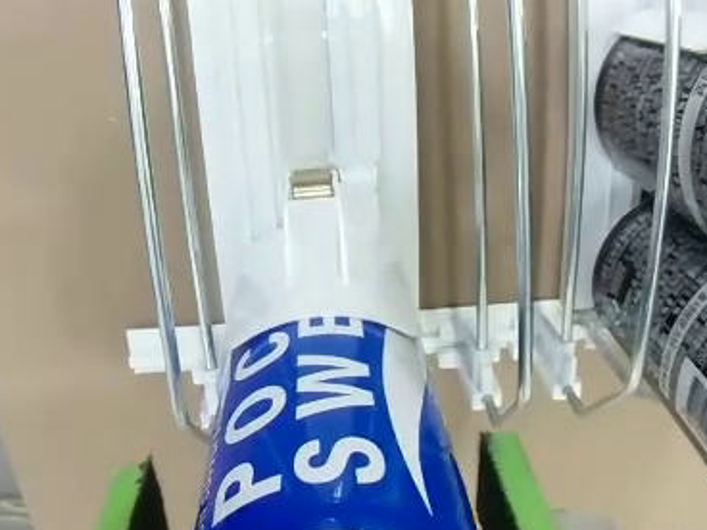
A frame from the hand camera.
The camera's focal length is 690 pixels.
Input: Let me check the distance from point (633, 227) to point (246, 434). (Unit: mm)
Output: 143
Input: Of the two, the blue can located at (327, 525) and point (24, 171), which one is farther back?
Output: point (24, 171)
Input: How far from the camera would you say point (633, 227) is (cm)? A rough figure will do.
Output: 21
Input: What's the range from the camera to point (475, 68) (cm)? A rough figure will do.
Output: 20
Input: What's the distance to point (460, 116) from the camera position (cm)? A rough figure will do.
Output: 21
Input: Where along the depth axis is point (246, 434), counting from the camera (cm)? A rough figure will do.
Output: 12
